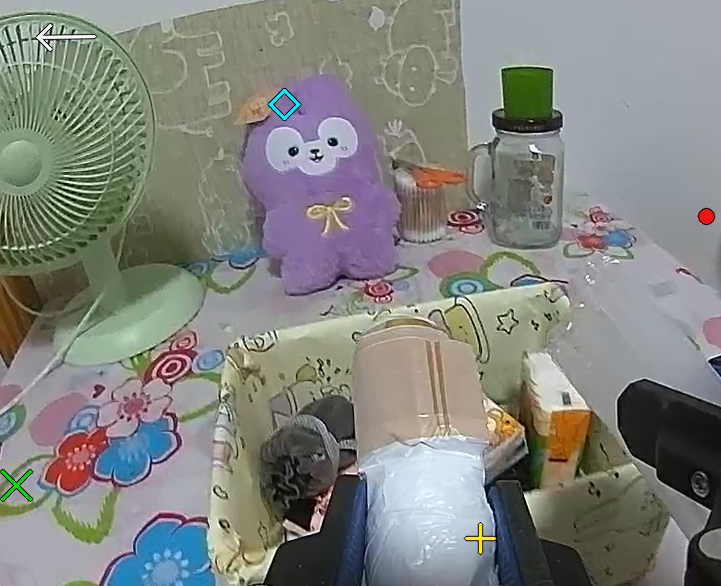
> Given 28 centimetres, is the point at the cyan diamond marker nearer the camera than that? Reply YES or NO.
NO
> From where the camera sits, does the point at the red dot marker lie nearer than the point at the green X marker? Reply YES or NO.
NO
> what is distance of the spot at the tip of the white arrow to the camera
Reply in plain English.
I'd say 34.1 centimetres.
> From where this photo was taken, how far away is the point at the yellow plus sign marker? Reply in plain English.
9.7 centimetres, roughly.
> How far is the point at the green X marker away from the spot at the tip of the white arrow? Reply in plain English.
They're about 33.6 centimetres apart.
